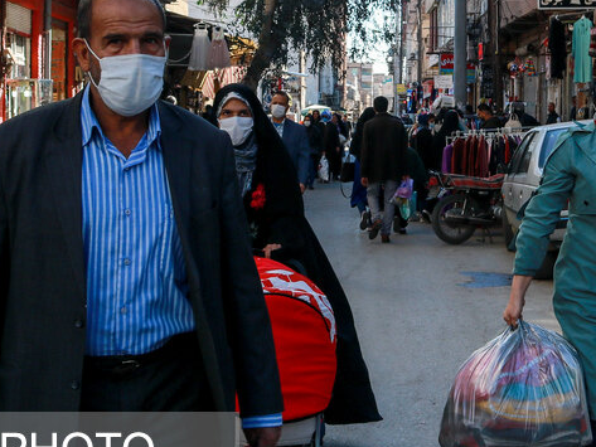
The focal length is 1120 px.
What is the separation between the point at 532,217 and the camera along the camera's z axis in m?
4.42

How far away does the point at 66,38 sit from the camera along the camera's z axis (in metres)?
29.6

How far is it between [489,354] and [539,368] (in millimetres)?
200

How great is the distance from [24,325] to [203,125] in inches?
25.2

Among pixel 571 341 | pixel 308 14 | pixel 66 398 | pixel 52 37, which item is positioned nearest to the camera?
pixel 66 398

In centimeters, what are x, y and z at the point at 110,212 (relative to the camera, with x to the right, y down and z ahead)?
(-43, -3, 267)

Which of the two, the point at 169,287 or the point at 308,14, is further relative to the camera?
the point at 308,14

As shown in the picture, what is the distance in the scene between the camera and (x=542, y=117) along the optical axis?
33434mm

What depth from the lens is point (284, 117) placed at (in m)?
16.7

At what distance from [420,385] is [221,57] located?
18.5 metres

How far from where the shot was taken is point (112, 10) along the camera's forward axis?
2802mm

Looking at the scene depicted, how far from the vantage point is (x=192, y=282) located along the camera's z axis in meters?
2.66

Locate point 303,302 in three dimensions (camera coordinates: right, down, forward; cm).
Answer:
(2, 30, 431)

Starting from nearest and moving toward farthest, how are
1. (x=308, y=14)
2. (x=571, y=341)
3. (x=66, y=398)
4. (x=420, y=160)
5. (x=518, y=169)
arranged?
(x=66, y=398) < (x=571, y=341) < (x=518, y=169) < (x=420, y=160) < (x=308, y=14)

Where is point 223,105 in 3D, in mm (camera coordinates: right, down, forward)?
(-345, -558, 5375)

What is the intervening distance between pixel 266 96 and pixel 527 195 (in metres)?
32.0

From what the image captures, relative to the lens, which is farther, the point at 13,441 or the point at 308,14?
the point at 308,14

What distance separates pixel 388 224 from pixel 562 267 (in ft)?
37.9

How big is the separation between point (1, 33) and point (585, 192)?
20.5m

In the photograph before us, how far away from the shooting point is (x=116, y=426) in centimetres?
266

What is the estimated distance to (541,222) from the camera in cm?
441

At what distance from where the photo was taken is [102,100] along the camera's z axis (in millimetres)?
2781

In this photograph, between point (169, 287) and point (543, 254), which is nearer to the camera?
point (169, 287)
